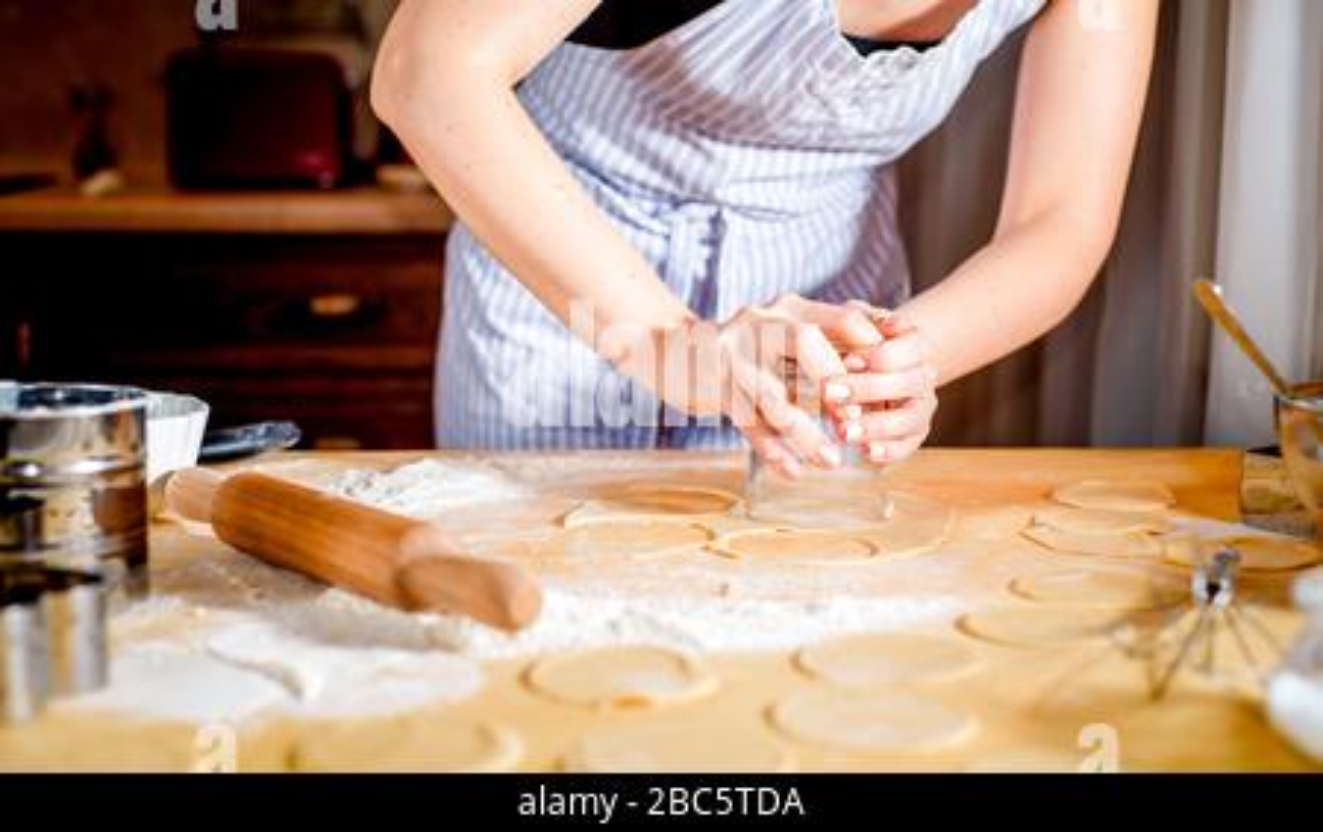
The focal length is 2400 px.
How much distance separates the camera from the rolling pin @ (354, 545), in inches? Approximately 55.4 inches.
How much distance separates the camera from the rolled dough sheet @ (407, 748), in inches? Approximately 47.8 inches.
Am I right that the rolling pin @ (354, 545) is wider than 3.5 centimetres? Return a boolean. True
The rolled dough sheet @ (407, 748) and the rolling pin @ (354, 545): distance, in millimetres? It's about 220 millimetres.
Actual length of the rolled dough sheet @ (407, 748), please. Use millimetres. It's about 116 millimetres long.
